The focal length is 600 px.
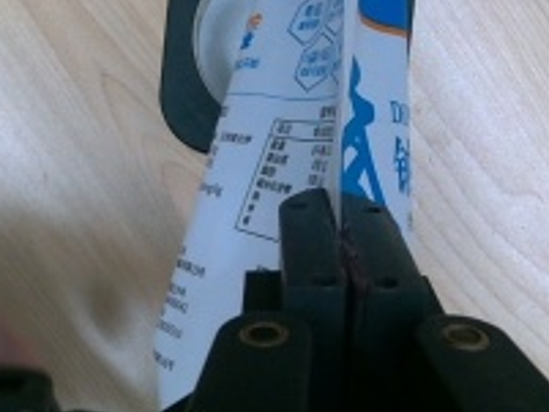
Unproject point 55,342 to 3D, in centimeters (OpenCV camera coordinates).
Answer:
(-9.5, 5.9, 25.7)

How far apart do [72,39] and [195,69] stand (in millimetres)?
104

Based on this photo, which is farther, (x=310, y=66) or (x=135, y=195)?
(x=135, y=195)

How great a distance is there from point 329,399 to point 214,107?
11.3cm

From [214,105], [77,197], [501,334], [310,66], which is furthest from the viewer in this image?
[77,197]

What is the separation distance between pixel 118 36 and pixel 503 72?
169mm

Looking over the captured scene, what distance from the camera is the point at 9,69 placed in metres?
0.253

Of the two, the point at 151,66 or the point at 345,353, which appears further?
the point at 151,66

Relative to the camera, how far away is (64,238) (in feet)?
0.839

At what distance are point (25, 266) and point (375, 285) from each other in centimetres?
21.4

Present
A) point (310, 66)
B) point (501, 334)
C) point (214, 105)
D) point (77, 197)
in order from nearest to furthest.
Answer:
point (501, 334)
point (310, 66)
point (214, 105)
point (77, 197)

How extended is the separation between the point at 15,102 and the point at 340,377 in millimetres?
220

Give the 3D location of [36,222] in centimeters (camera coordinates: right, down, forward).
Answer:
(-10.2, 0.7, 25.5)

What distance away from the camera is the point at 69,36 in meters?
0.254

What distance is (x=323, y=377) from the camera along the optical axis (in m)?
0.081

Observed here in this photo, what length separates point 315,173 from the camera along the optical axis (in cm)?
12.6

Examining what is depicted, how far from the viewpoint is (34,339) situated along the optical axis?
0.843 feet

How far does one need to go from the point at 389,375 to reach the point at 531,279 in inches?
8.41

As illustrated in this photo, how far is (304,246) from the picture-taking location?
0.294 ft

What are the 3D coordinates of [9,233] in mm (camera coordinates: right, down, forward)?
(-113, 12, 255)

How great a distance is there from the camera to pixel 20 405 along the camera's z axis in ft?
0.453

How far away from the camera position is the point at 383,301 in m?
0.078
